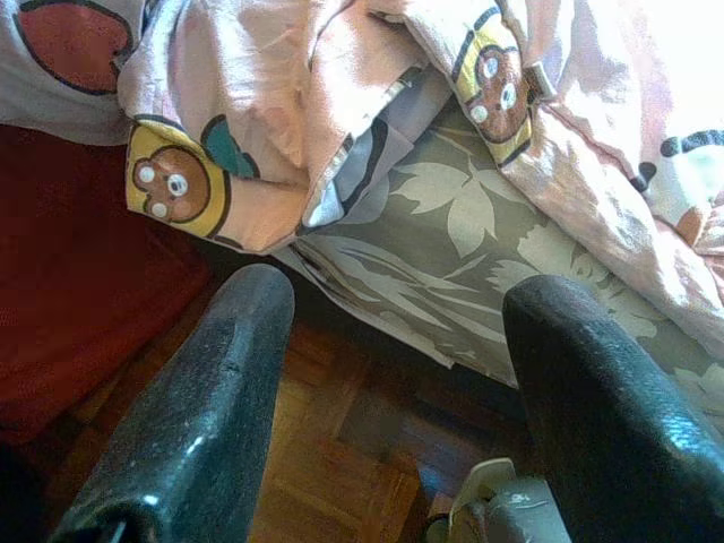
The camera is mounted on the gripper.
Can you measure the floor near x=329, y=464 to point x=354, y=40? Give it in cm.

About 53.6cm.

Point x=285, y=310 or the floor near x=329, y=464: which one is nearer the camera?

Point x=285, y=310 is closer.

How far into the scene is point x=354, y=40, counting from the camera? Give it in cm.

Point x=354, y=40 sits about 24.2cm away.

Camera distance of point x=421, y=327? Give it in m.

It's roughly 0.429m from the lens.

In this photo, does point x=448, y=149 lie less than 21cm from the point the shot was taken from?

No

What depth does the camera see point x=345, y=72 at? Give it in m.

Roughly 0.239m from the viewpoint.

